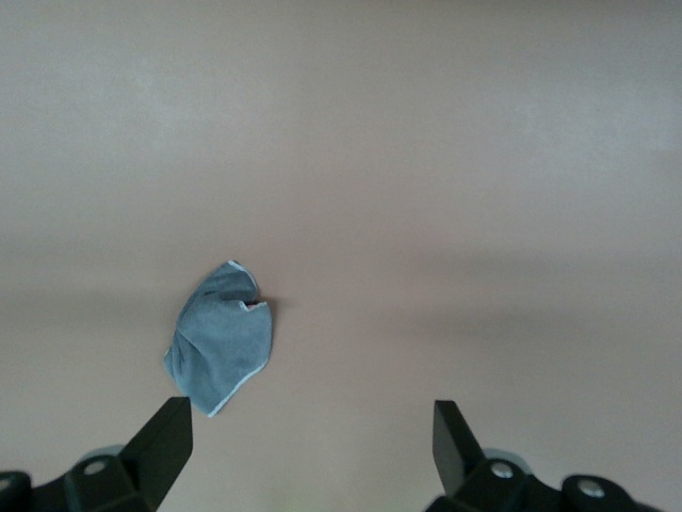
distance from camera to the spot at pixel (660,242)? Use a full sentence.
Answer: In camera coordinates, the spot at pixel (660,242) has a depth of 56.2cm.
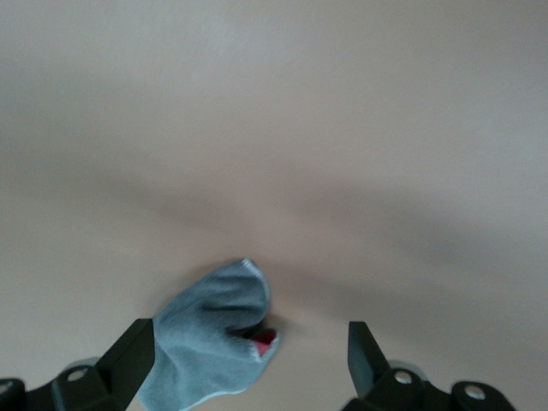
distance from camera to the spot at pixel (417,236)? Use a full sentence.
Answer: In camera coordinates, the spot at pixel (417,236) has a depth of 30.2cm.
